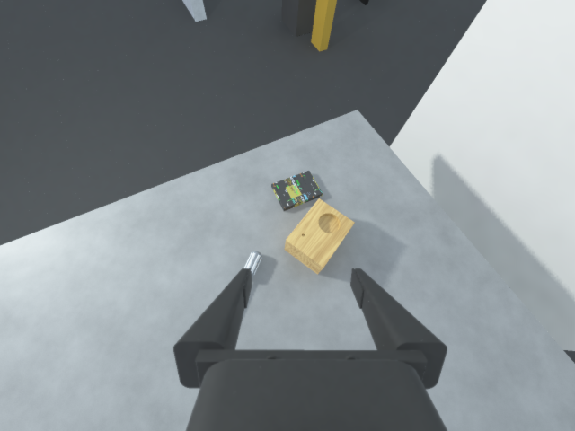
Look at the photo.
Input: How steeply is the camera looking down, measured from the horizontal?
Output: About 66°
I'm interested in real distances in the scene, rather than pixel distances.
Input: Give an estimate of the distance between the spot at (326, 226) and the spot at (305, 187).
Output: About 3.9 inches
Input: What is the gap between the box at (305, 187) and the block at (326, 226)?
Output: About 0.9 inches
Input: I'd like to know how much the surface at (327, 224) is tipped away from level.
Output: About 0°
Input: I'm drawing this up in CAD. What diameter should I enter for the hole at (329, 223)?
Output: About 1.3 inches
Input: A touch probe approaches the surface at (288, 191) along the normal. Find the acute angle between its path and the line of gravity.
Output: About 0°
